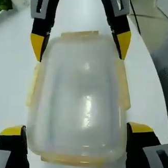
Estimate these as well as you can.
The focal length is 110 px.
> If I'm looking through this camera, how far away is the container seen at [77, 101] (centimeters)? Answer in a sentence.
The camera is 19.8 cm from the container seen at [77, 101].
> If I'm looking through this camera, how far away is the surface at [149, 131] (centimeters)? Answer in a sentence.
The camera is 9.7 cm from the surface at [149, 131].
> If I'm looking through this camera, how far away is the surface at [130, 94] (centimeters)? Answer in a sentence.
The camera is 18.7 cm from the surface at [130, 94].
